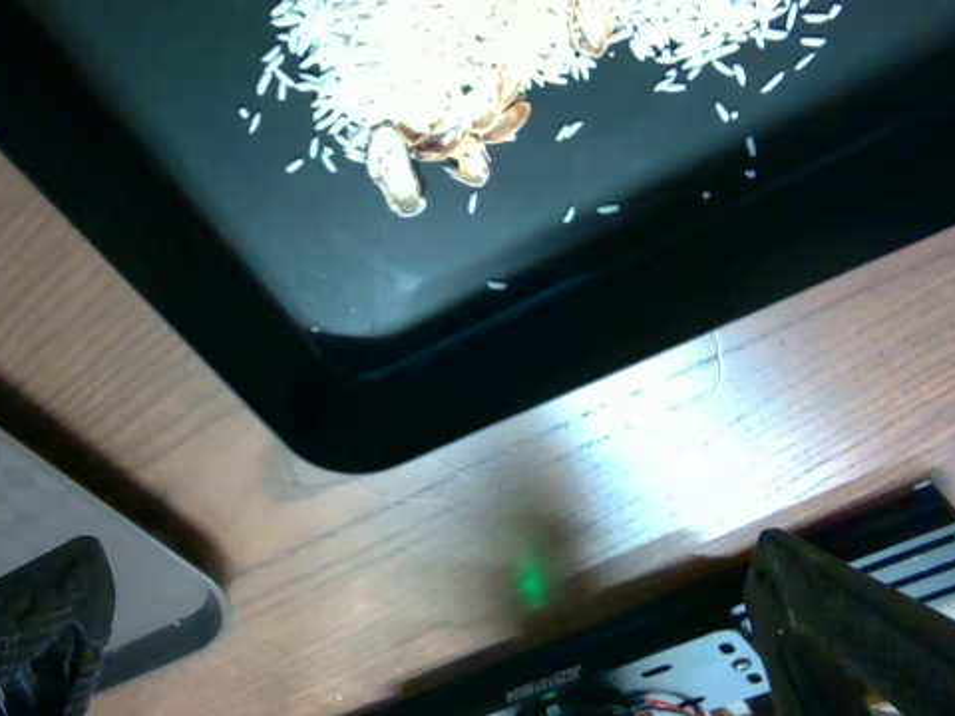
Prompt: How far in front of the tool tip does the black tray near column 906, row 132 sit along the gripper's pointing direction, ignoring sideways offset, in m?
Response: Roughly 0.122 m.

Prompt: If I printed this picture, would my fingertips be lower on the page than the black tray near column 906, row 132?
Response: Yes.

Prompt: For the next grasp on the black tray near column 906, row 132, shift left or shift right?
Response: Looks like right.

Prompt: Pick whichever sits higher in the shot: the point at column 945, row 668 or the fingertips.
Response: The fingertips are higher in the shot.

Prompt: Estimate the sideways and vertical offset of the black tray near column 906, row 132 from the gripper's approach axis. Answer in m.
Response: Move 0.140 m to the right and 0.053 m up.

